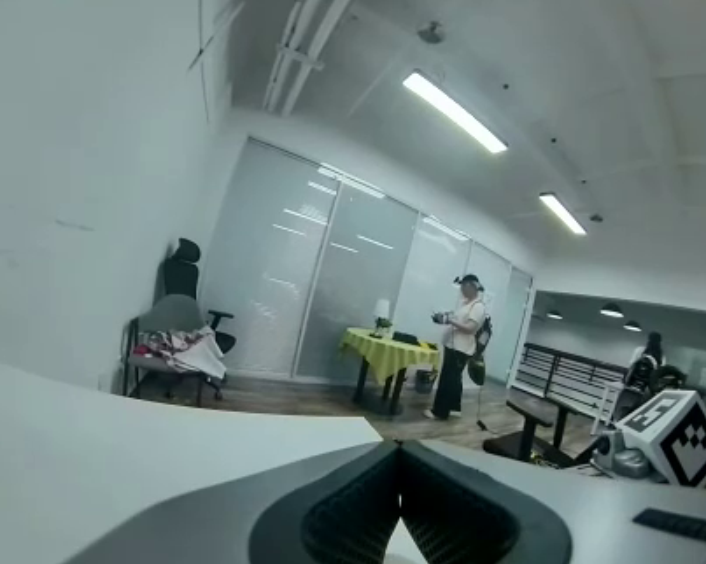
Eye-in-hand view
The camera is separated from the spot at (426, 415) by 7.9 ft.
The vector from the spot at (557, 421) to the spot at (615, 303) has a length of 17.5 ft.
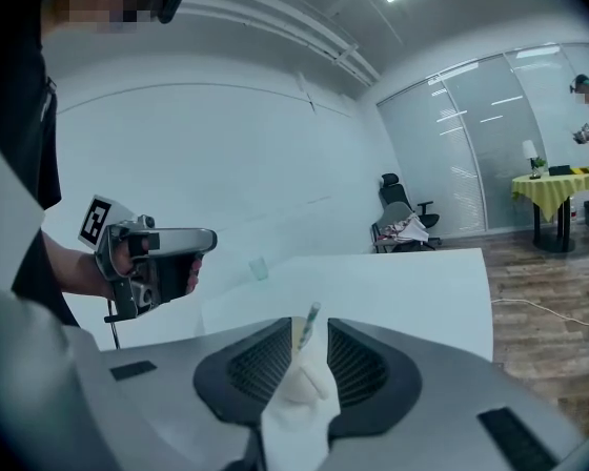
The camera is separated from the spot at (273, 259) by 3.3 ft.
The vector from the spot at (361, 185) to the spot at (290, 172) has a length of 3.2 ft.
